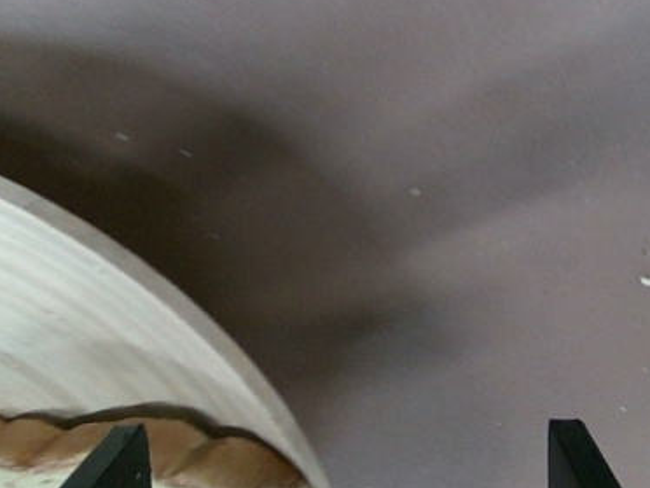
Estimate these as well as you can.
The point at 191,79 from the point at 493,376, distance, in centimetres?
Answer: 14.7
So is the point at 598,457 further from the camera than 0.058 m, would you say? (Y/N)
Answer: Y.
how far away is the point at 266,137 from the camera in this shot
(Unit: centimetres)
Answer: 21.2
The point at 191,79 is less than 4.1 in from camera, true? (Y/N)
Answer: N.
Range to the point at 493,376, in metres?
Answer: 0.245
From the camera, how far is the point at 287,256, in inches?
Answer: 9.1
